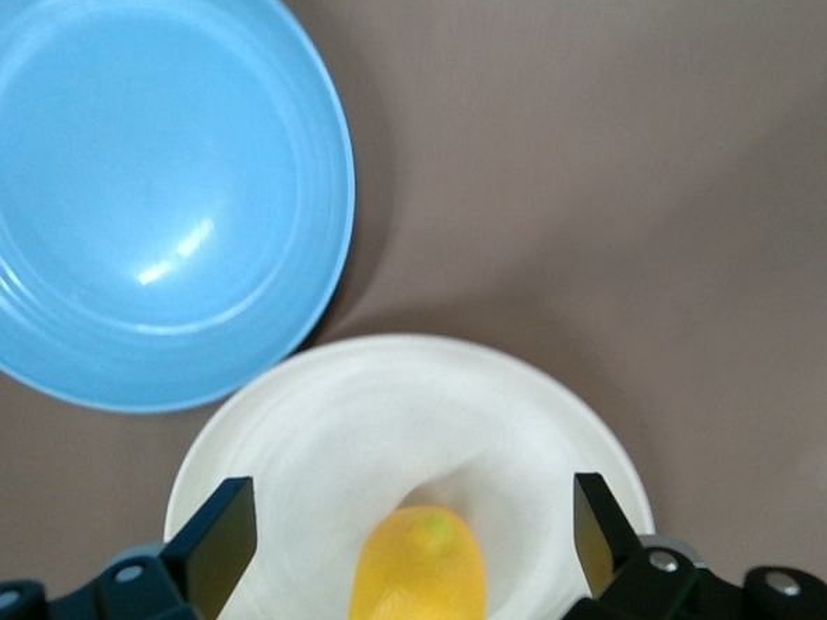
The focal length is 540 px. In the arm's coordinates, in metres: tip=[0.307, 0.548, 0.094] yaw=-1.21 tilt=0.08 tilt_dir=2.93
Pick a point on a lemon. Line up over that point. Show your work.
Lemon: pixel (416, 564)
Where the gripper would land: (433, 384)
Gap right in the picture ≈ -0.004 m
Gap up in the picture ≈ -0.058 m
Picture right, in the arm's axes = (cos(yaw), sin(yaw)) = (cos(-1.21), sin(-1.21)) = (0.353, -0.936)
Picture up, in the arm's axes = (-sin(yaw), cos(yaw)) = (0.936, 0.353)
Move = gap right × picture right + gap up × picture up = -0.004 × (0.353, -0.936) + (-0.058) × (0.936, 0.353) = (-0.056, -0.017) m
Goal = tip + move = (0.307, 0.548) + (-0.056, -0.017) = (0.251, 0.531) m
Distance to move = √((-0.056)² + (-0.017)²) = 0.059 m
Already lined up (within 0.02 m)? 0.059 ≥ 0.02, so no
